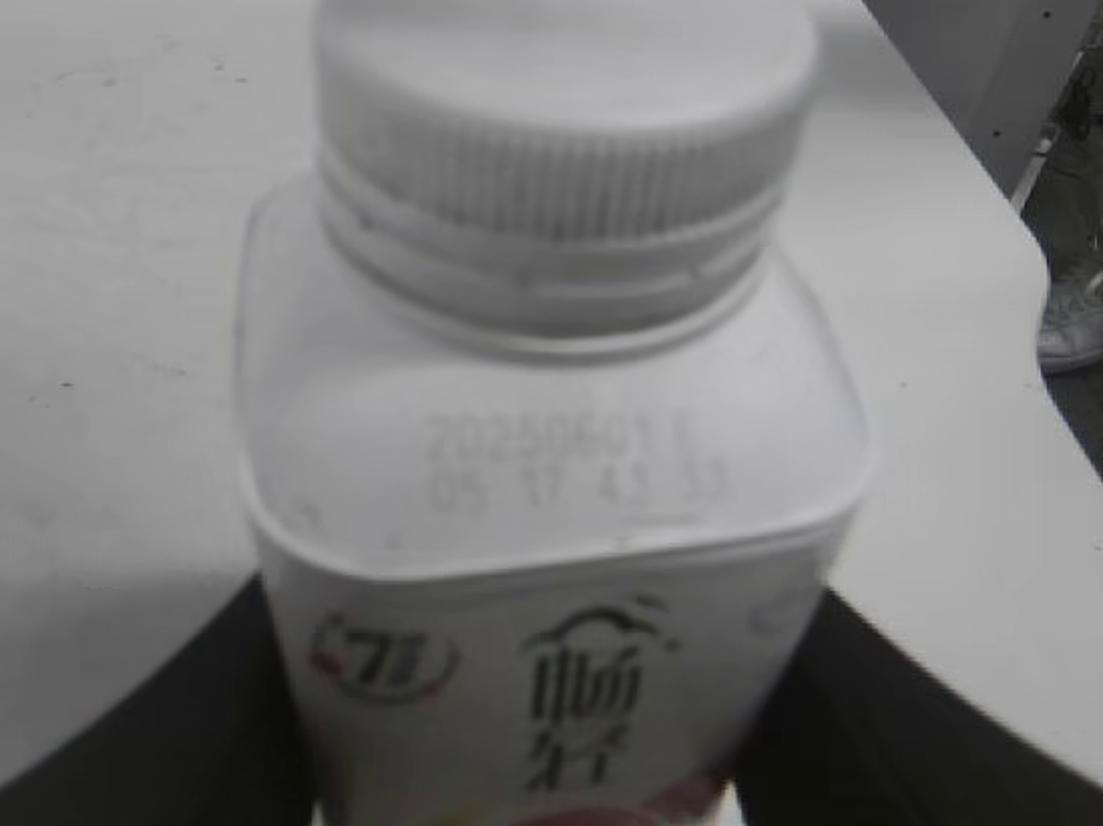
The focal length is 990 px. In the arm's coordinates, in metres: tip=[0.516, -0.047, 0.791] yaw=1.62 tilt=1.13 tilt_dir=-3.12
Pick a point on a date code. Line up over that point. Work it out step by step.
Date code: at (551, 467)
Spot straight below the gripper: (509, 774)
Gap right in the image ≈ -0.002 m
Gap up in the image ≈ -0.015 m, after correcting for the viewing angle (in raw pixels, the point is above the landing spot)
Image right, in the arm's axes = (cos(yaw), sin(yaw)) = (cos(1.62), sin(1.62)) = (-0.049, 0.999)
Image up, in the arm's axes = (-sin(yaw), cos(yaw)) = (-0.999, -0.049)
Move = gap right × image right + gap up × image up = -0.002 × (-0.049, 0.999) + (-0.015) × (-0.999, -0.049) = (0.015, -0.001) m
New position = tip + move = (0.516, -0.047) + (0.015, -0.001) = (0.531, -0.048) m
Length of the move = √(0.015² + (-0.001)²) = 0.015 m
Lined up before the move (within 0.02 m)? 0.015 < 0.02, so yes
